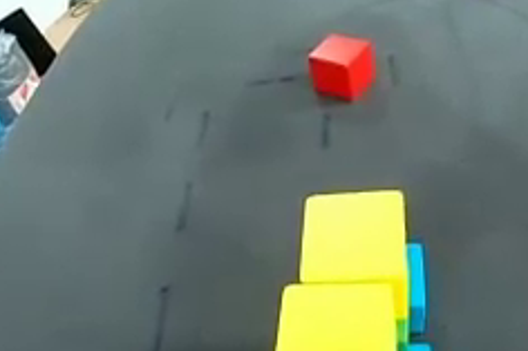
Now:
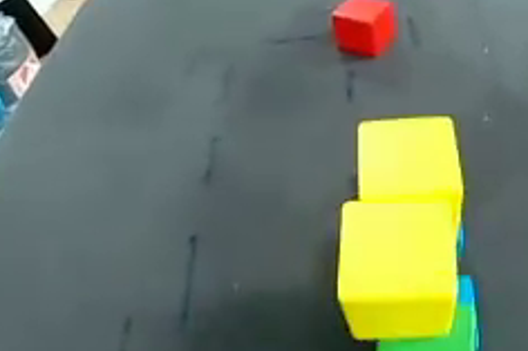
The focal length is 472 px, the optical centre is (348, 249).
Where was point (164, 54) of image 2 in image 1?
[145, 93]
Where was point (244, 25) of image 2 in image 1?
[225, 64]
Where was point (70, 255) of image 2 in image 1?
[49, 300]
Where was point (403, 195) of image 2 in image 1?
[343, 278]
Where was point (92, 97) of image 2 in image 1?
[75, 136]
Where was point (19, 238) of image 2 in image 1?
[1, 278]
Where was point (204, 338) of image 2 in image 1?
out of view
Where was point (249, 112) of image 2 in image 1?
[224, 158]
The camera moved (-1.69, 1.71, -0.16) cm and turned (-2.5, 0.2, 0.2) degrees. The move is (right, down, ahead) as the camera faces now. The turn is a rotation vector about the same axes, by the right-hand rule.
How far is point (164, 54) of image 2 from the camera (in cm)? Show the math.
Same point in image 1: (145, 93)
Lens distortion: too large to triangulate
Depth ≈ 33.1 cm
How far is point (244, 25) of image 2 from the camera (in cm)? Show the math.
Same point in image 1: (225, 64)
Lens distortion: too large to triangulate
Depth ≈ 33.6 cm
